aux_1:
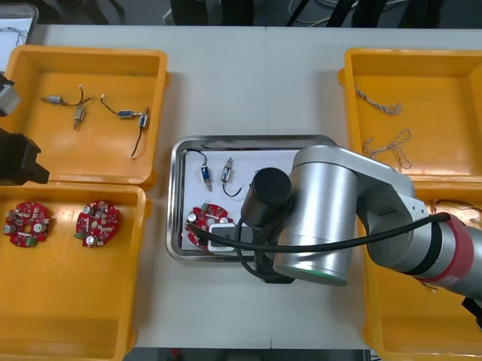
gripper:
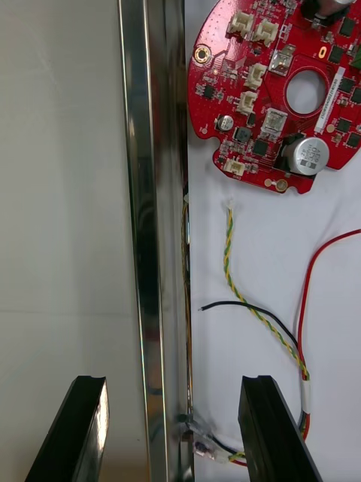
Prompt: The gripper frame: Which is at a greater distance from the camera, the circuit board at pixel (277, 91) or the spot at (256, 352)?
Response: the spot at (256, 352)

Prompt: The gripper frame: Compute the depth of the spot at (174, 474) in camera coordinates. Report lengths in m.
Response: Close to 0.178 m.

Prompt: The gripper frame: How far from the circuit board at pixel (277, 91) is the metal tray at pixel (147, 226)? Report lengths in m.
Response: Straight line: 0.083 m.

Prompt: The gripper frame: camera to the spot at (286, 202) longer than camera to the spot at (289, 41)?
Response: Yes.

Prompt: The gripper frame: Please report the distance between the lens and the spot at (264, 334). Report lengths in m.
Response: About 0.171 m from the camera.

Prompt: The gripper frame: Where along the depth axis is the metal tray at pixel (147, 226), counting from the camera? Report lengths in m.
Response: Looks like 0.131 m.

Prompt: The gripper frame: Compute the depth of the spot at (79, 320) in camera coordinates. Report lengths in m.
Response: Roughly 0.183 m from the viewpoint.

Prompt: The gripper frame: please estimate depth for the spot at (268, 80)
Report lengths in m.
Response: That's 0.129 m.

